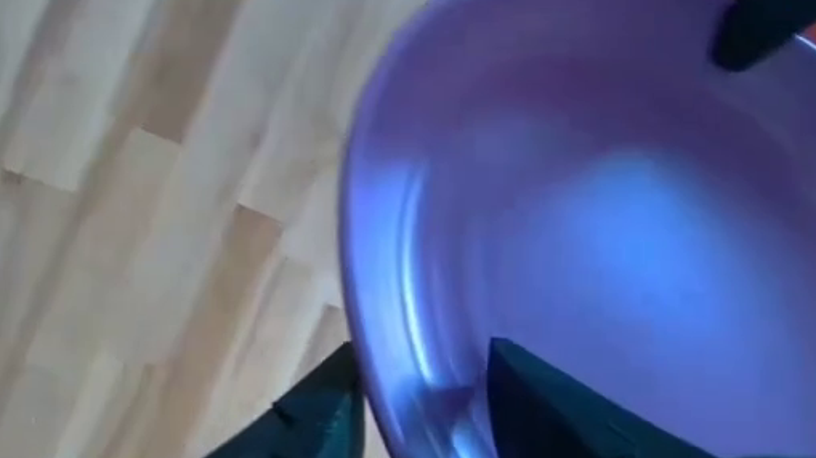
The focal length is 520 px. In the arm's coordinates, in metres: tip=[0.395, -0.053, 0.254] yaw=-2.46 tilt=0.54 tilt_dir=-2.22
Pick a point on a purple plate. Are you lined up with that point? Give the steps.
Purple plate: at (613, 200)
Going straight down, the gripper lands at: (433, 363)
Error right in the image ~ 0.074 m
Error up in the image ~ 0.029 m
Image right, in the arm's axes = (cos(yaw), sin(yaw)) = (cos(-2.46), sin(-2.46)) = (-0.777, -0.630)
Image up, in the arm's axes = (-sin(yaw), cos(yaw)) = (0.630, -0.777)
Move = error right * image right + error up * image up = 0.074 * (-0.777, -0.630) + 0.029 * (0.630, -0.777) = (-0.039, -0.069) m
New position = tip + move = (0.395, -0.053) + (-0.039, -0.069) = (0.356, -0.122) m
Length of the move = sqrt((-0.039)**2 + (-0.069)**2) = 0.079 m
Lined up (within 0.02 m)? 0.079 >= 0.02, so no
